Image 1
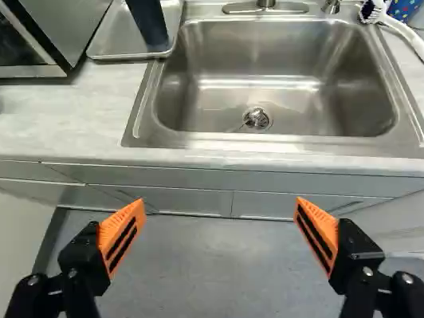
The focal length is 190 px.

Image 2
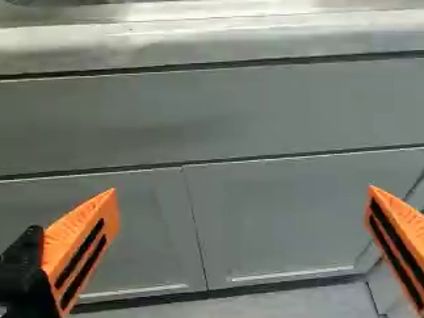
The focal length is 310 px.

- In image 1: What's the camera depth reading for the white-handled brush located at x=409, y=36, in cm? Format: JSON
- {"result_cm": 45.8}
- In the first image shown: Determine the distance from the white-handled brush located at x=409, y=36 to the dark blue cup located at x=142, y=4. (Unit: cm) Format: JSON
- {"result_cm": 67.4}
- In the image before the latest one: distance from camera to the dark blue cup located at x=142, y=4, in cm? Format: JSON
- {"result_cm": 44.4}
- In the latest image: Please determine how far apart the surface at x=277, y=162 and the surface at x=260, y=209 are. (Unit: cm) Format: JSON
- {"result_cm": 16.2}
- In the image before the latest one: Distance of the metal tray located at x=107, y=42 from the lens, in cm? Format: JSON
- {"result_cm": 53.5}
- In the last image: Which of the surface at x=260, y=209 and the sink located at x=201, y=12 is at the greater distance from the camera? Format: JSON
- {"result": "surface at x=260, y=209"}
